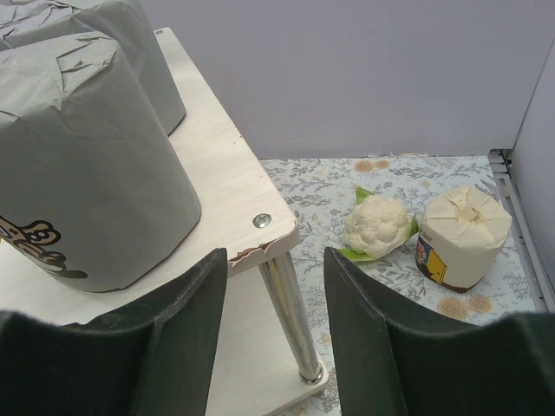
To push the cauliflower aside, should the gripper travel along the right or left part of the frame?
right
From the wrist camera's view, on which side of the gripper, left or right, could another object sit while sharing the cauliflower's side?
right
